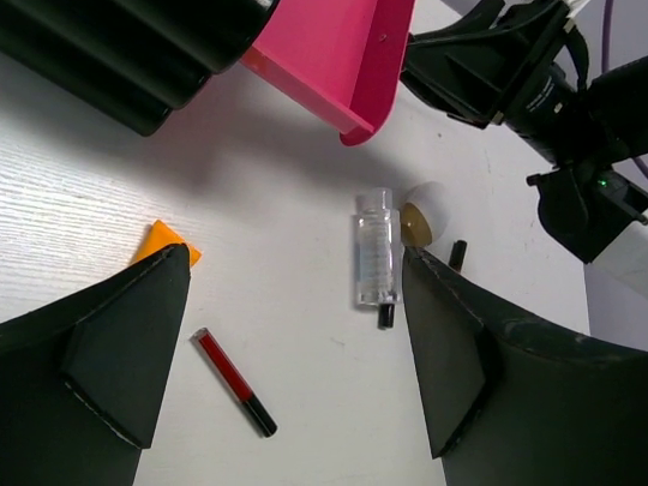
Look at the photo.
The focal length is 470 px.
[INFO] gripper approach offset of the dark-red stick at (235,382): 42 millimeters
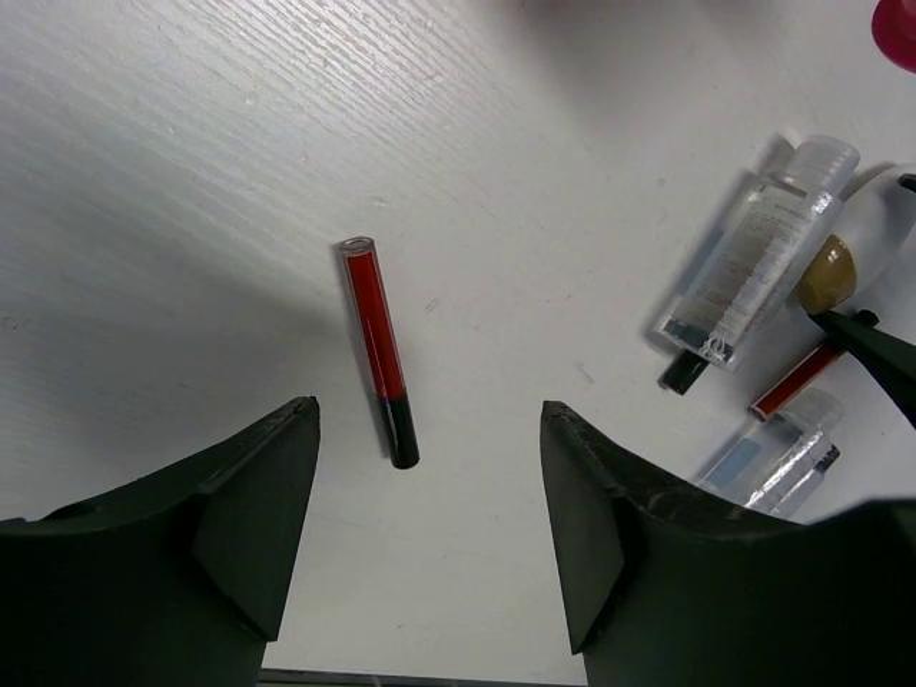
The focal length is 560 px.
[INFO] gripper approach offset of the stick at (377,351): 57 millimeters
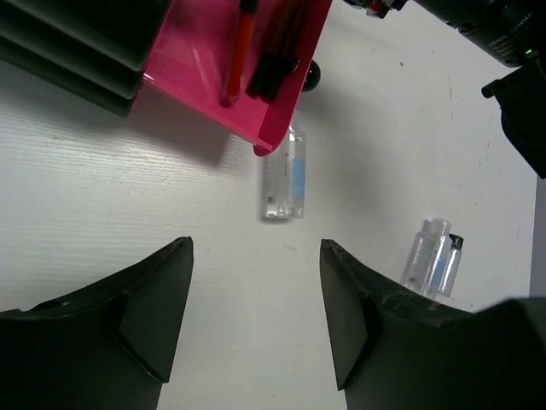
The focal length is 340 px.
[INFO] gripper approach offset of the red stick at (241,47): 174 millimeters
